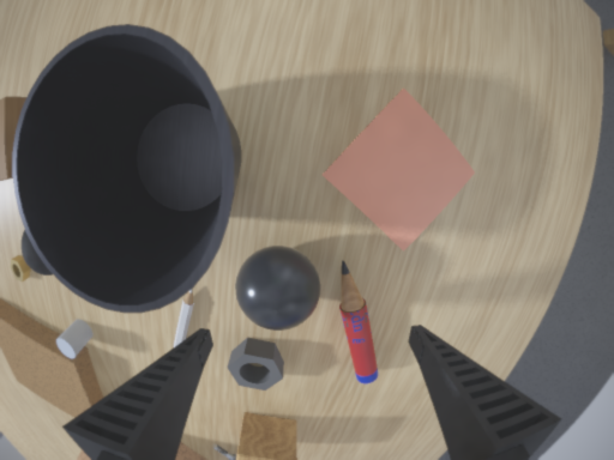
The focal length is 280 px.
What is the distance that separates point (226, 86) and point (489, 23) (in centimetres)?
16.5

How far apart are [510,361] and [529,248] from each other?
12.1 centimetres

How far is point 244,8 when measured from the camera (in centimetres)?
11.4

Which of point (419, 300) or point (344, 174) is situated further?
point (419, 300)

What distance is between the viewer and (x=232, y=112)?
0.13 meters

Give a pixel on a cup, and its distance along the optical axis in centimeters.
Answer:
[125, 168], 12.4 centimeters

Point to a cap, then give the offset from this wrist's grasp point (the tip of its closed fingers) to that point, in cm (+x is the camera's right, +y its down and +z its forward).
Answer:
[74,338], offset (-17.9, 3.2, 3.0)

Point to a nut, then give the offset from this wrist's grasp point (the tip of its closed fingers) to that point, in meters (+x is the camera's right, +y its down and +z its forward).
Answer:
(254, 373), offset (-0.038, 0.049, 0.053)

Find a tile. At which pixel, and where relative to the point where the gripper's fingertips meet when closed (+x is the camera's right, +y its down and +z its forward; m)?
(401,170), offset (0.048, -0.082, 0.019)

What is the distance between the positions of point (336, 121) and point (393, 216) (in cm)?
5.9

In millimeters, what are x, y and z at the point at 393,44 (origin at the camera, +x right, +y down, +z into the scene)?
(46, -98, 122)

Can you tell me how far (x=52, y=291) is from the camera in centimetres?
16.2

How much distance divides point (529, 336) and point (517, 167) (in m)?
0.16

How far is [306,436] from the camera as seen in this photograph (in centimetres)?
21.4

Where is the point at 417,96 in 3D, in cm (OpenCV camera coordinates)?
(5.9, -7.2, 13.1)

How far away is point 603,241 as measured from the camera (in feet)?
3.53

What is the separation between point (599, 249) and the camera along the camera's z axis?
109.1 cm

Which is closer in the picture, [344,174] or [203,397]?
[344,174]

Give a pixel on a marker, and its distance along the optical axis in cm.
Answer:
[357,328], 15.5 cm

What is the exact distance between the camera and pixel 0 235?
145 mm

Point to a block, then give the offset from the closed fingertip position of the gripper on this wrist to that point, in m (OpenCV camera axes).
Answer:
(268, 439), offset (-0.032, 0.114, 0.055)

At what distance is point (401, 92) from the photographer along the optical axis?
12.8 centimetres

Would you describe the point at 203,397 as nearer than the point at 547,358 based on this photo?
Yes
